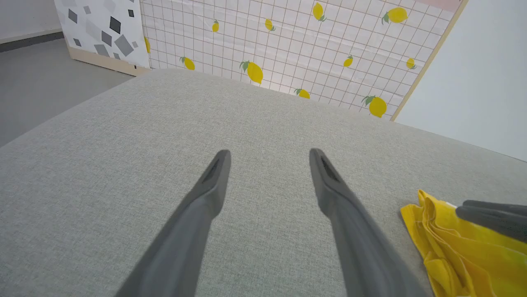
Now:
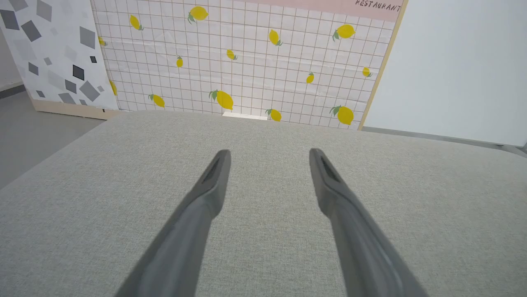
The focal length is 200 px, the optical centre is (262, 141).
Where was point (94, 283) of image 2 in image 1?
[132, 220]
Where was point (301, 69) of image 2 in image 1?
[340, 51]
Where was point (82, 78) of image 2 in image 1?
[118, 31]
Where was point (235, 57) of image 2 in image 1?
[273, 29]
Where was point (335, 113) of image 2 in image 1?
[367, 103]
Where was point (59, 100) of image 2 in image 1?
[94, 51]
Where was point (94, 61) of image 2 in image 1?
[132, 15]
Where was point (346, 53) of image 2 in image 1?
[393, 39]
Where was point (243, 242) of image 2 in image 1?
[276, 208]
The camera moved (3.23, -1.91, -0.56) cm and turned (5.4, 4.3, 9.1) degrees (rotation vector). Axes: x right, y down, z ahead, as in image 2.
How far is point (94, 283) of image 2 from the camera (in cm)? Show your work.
Same point in image 1: (132, 220)
Lens distortion: too large to triangulate
Estimated depth ~ 17.0 cm
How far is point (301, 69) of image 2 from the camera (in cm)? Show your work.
Same point in image 1: (340, 51)
Lens distortion: small
Without the rotation = (340, 51) rotated by (-5.4, -4.3, -9.1) degrees = (308, 65)
Parallax in x = 308 - 301 = 7 px, too small to triangulate
Estimated depth ~ 87.6 cm
